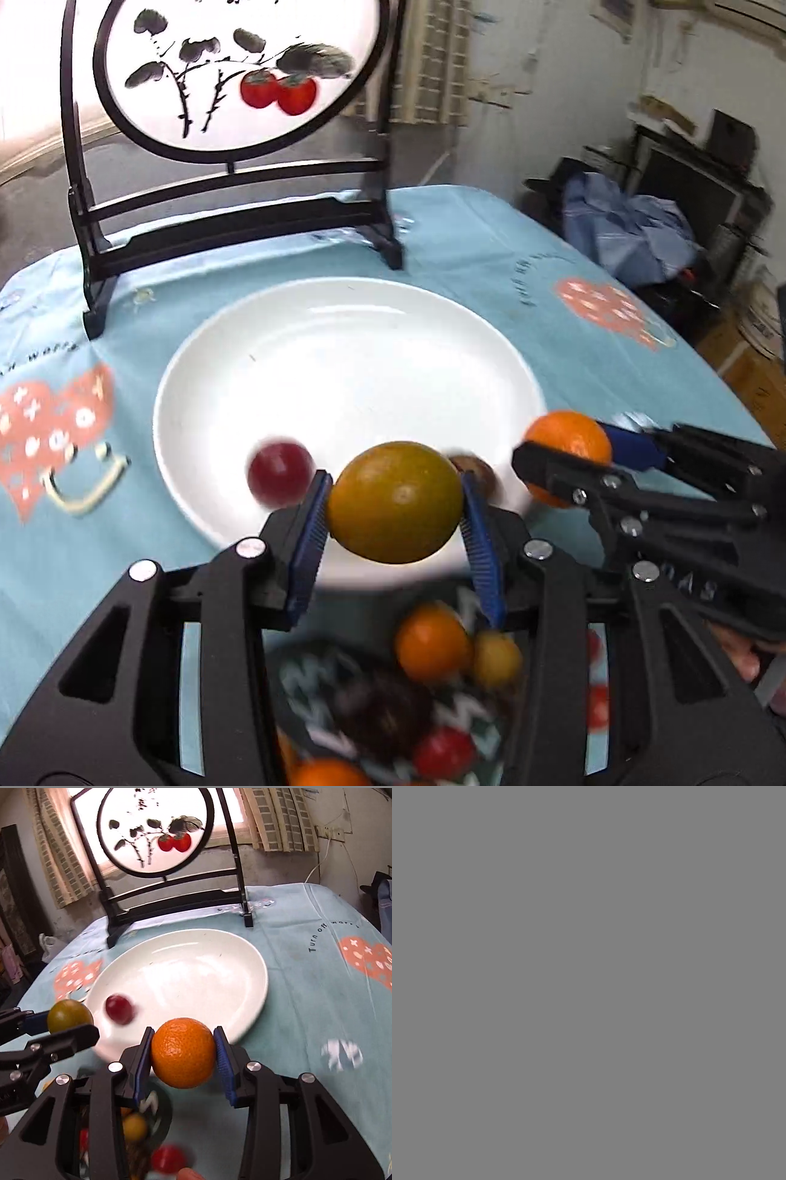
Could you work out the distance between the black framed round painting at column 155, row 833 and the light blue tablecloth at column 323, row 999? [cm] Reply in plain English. distance from the black framed round painting at column 155, row 833 to the light blue tablecloth at column 323, row 999 is roughly 42.8 centimetres
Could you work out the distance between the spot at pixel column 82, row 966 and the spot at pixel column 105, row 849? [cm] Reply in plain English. distance from the spot at pixel column 82, row 966 to the spot at pixel column 105, row 849 is roughly 30.8 centimetres
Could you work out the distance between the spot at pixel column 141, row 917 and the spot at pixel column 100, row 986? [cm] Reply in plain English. distance from the spot at pixel column 141, row 917 to the spot at pixel column 100, row 986 is roughly 24.8 centimetres
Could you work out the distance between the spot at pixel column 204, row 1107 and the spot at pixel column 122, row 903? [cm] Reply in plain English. distance from the spot at pixel column 204, row 1107 to the spot at pixel column 122, row 903 is roughly 120.1 centimetres
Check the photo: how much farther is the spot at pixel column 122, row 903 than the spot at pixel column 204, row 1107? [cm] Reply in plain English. The additional distance from the camera to the spot at pixel column 122, row 903, beyond the spot at pixel column 204, row 1107, is 90.2 centimetres.
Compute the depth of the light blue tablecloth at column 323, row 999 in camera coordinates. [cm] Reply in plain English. The photo places the light blue tablecloth at column 323, row 999 at a depth of 18.0 centimetres.
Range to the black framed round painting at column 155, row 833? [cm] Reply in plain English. The distance from the camera to the black framed round painting at column 155, row 833 is 29.3 centimetres.
